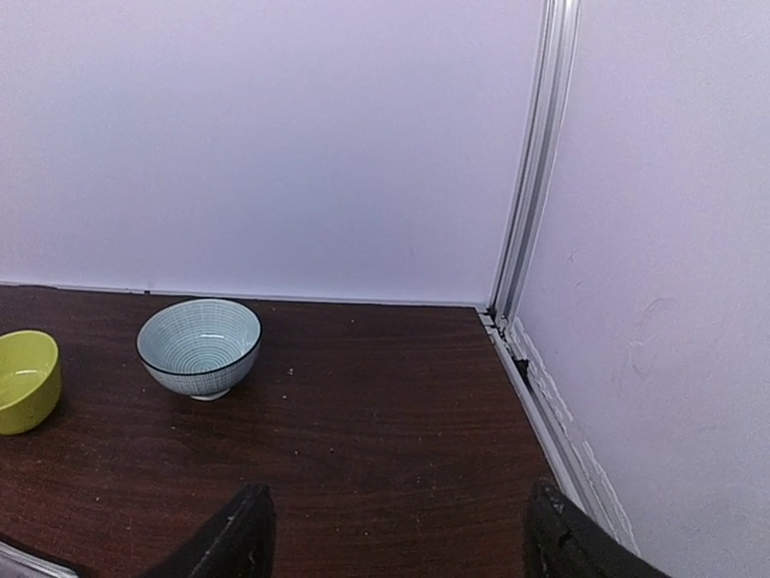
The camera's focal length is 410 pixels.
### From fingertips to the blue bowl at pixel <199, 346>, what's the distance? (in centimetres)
Approximately 31.8 cm.

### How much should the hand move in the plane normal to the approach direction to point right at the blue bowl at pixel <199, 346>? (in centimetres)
Left by 18.3 cm / down by 10.6 cm.

